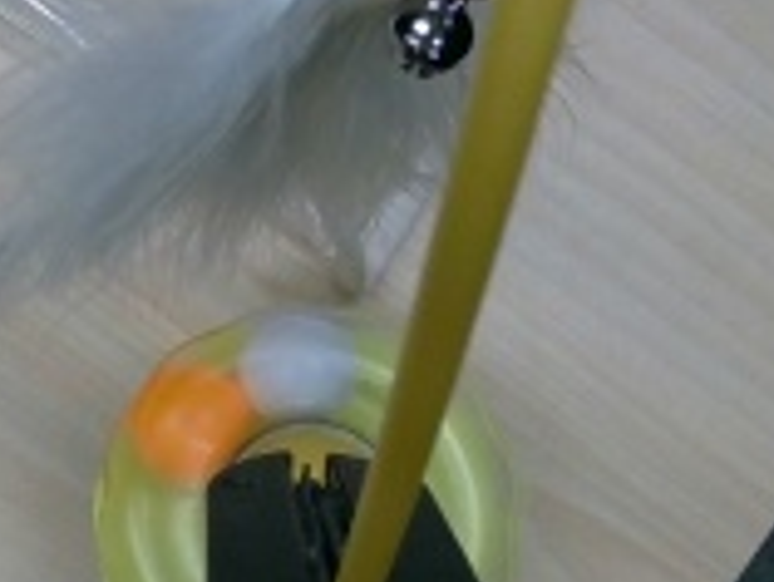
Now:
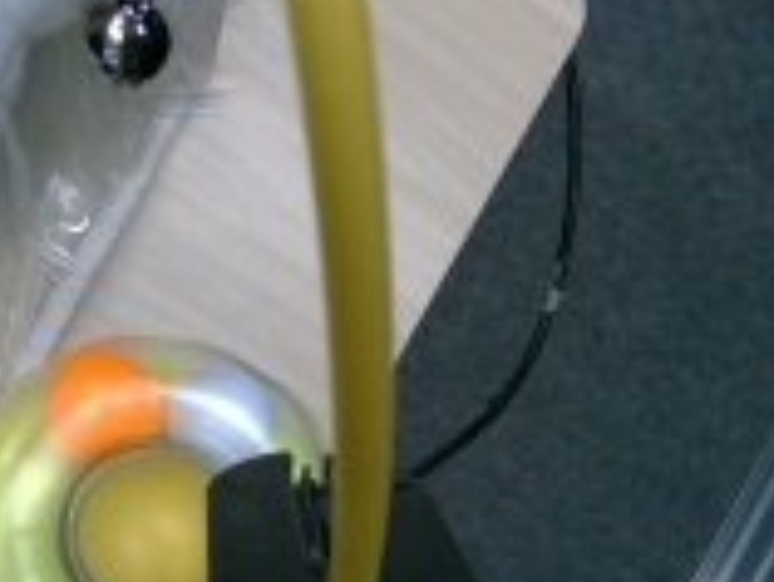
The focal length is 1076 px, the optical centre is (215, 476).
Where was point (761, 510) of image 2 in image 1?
out of view
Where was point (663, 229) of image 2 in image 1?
out of view
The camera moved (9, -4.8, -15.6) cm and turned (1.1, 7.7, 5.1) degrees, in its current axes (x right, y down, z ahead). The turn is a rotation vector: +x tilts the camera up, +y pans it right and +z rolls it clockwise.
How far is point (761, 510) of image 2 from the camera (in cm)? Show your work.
In image 1: out of view, so can't triangulate
Depth ≈ 124.3 cm
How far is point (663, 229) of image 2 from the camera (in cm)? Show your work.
In image 1: out of view, so can't triangulate
Depth ≈ 121.6 cm
